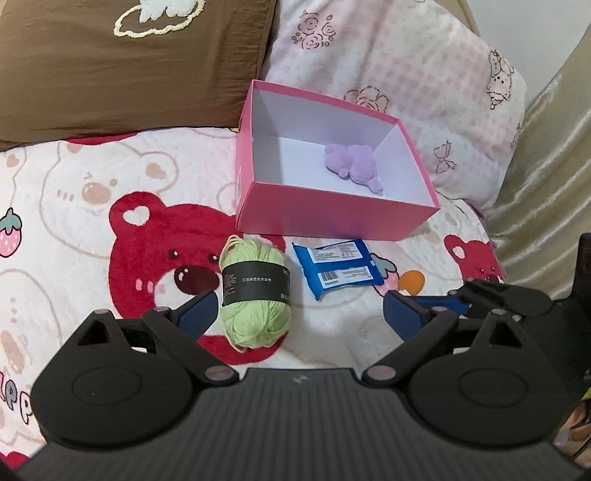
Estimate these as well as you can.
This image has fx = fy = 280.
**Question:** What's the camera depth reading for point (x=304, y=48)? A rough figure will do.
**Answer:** approximately 15 inches

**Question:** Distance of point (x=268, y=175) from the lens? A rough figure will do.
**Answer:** approximately 17 inches

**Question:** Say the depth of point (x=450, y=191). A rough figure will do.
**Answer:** approximately 22 inches

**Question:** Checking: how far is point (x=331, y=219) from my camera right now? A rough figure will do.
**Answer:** approximately 14 inches

